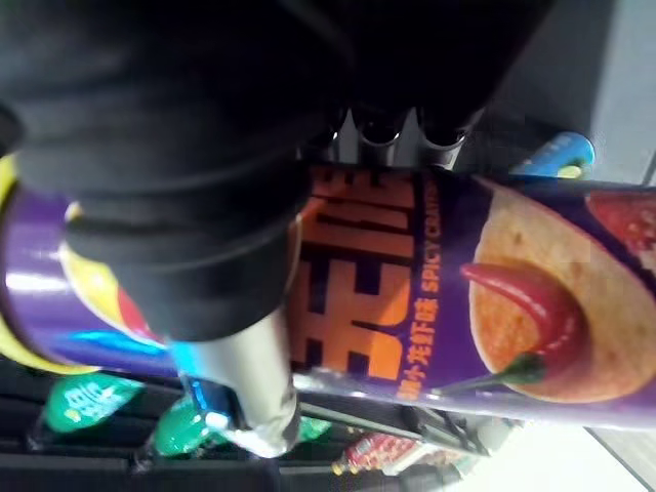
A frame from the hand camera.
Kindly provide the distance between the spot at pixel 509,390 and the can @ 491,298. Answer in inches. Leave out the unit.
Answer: 1.0
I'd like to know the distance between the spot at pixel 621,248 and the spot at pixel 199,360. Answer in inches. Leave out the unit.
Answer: 4.3
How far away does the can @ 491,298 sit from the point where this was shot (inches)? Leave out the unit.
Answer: 3.2
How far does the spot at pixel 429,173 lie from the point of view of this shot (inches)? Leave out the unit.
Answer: 3.7
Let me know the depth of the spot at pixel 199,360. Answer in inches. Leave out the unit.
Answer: 2.7
